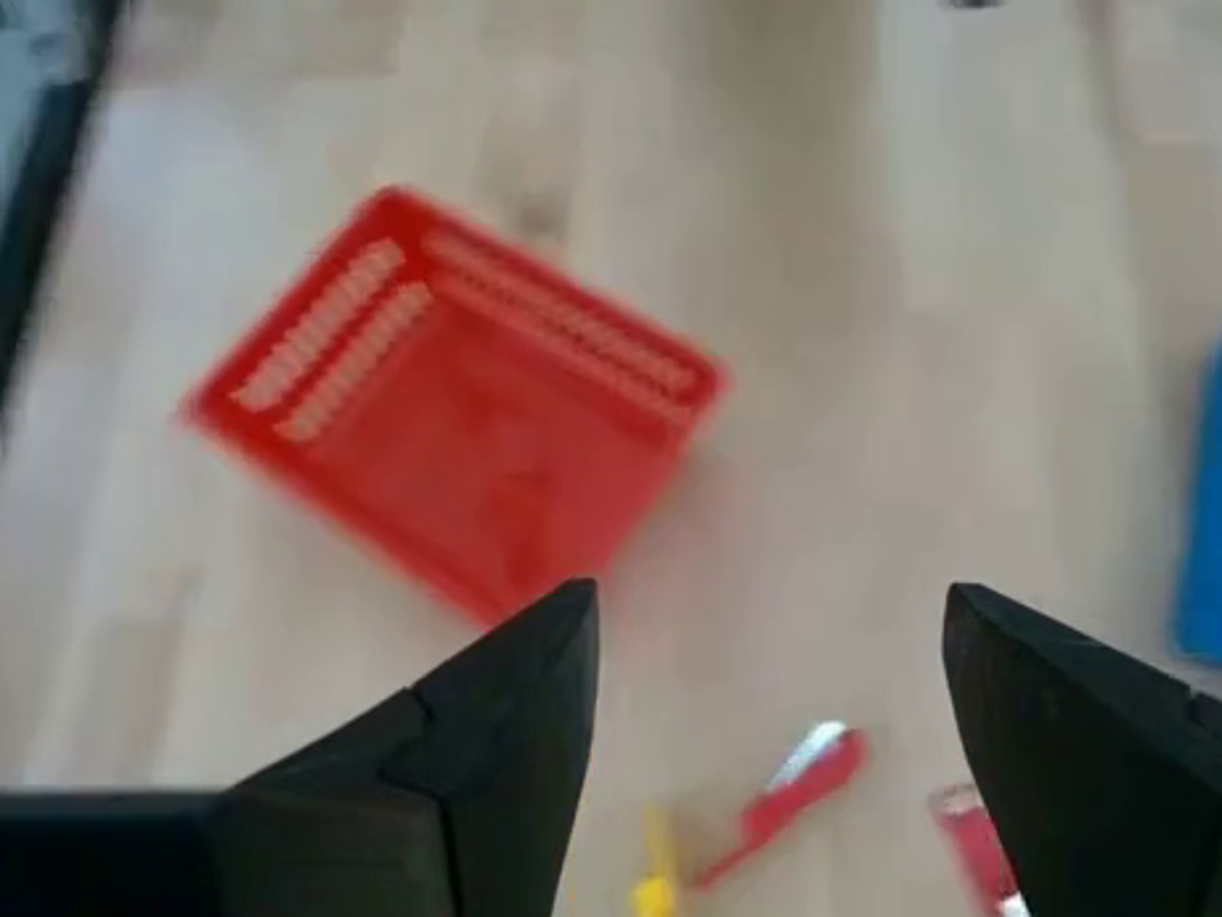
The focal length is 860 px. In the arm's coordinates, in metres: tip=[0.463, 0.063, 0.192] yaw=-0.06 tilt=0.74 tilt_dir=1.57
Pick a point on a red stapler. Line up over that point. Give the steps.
Red stapler: at (783, 793)
Spot straight below the gripper: (762, 749)
Offset right in the picture ≈ 0.007 m
Offset up in the picture ≈ -0.015 m
Picture right, in the arm's axes = (cos(yaw), sin(yaw)) = (cos(-0.06), sin(-0.06)) = (0.998, -0.060)
Picture up, in the arm's axes = (-sin(yaw), cos(yaw)) = (0.060, 0.998)
Move = offset right × picture right + offset up × picture up = 0.007 × (0.998, -0.060) + (-0.015) × (0.060, 0.998) = (0.006, -0.015) m
Target = tip + move = (0.463, 0.063) + (0.006, -0.015) = (0.469, 0.048) m
Length of the move = √(0.006² + (-0.015)²) = 0.016 m
Already lined up (within 0.02 m)? 0.016 < 0.02, so yes
